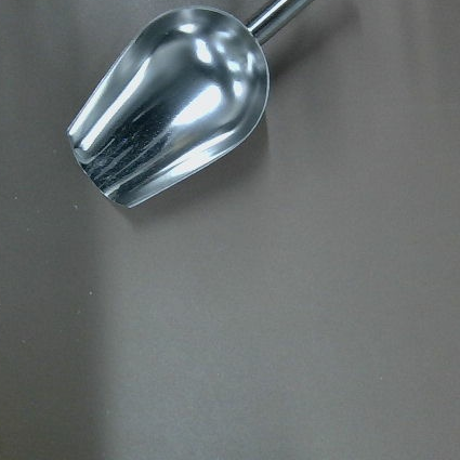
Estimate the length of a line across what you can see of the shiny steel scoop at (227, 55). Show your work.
True size: about 7.8 cm
Endpoints: (180, 8), (267, 95)
Size in the image = sqrt((267 - 180)^2 + (95 - 8)^2) = 123 px
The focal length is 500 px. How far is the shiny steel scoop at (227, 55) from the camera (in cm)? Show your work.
Distance = focal length * true size / size in the image = 500 * 7.8 / 123 = 31.7 cm
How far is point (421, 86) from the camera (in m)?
0.356
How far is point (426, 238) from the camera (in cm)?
35.6
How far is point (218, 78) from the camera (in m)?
0.332
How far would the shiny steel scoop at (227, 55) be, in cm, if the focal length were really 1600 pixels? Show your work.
Distance = focal length * true size / size in the image = 1600 * 7.8 / 123 = 101.5 cm
